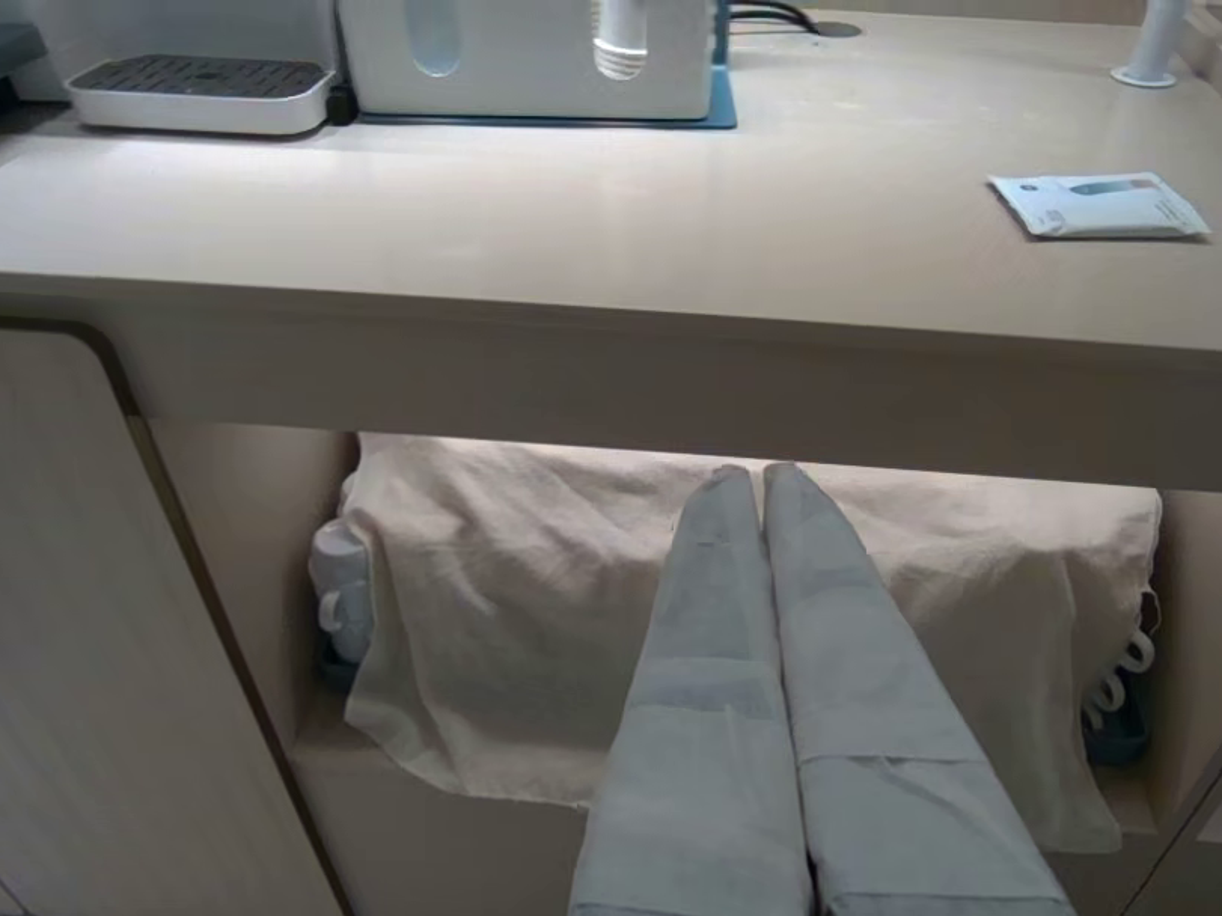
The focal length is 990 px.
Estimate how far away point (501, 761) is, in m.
0.931
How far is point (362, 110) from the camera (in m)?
0.789
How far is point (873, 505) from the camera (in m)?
0.904
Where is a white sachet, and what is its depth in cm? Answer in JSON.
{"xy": [1118, 205], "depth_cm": 67.7}
